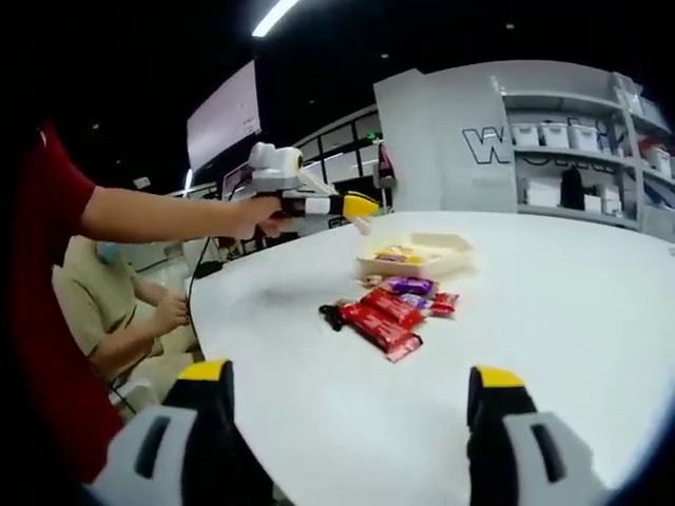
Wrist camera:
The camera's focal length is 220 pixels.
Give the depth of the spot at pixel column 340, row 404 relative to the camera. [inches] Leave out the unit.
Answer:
5.4
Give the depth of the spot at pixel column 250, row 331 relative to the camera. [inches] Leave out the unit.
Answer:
9.8
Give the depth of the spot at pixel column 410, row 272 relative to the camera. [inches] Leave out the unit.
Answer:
11.8
